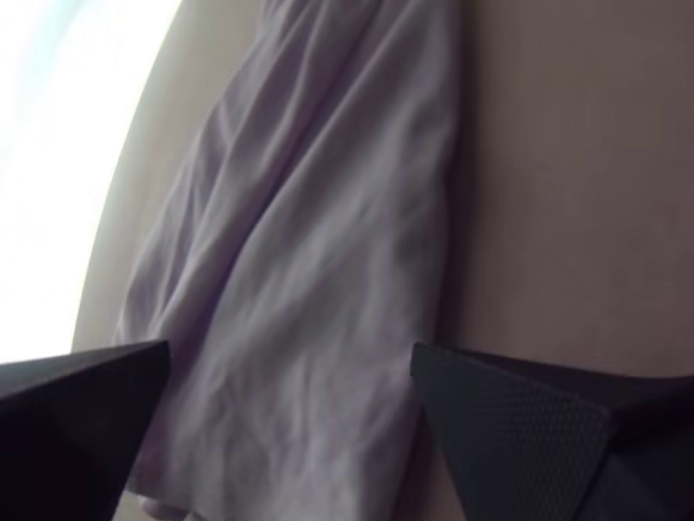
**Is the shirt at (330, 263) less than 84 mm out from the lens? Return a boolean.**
false

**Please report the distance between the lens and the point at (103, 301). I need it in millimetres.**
335 mm

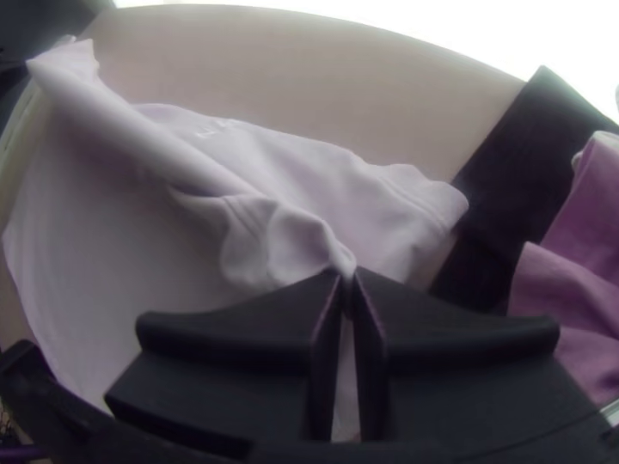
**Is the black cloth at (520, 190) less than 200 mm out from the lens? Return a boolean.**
true

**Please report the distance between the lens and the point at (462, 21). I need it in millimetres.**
193 mm

